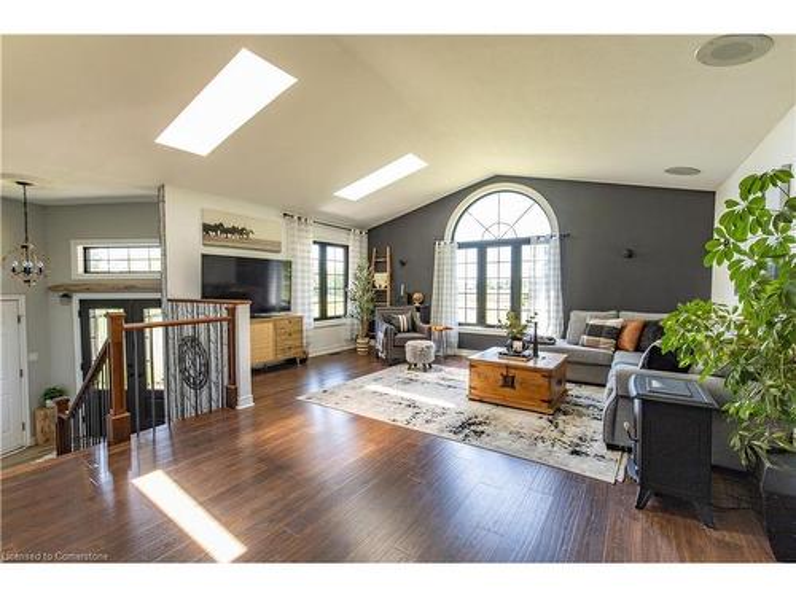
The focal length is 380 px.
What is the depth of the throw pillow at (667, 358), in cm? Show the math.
Endpoints: (639, 362), (689, 369)
True size: about 38.5 cm
Size in the image = sqrt((689 - 639)^2 + (369 - 362)^2) = 50 px
Depth = focal length * true size / size in the image = 380 * 38.5 / 50 = 292.6 cm
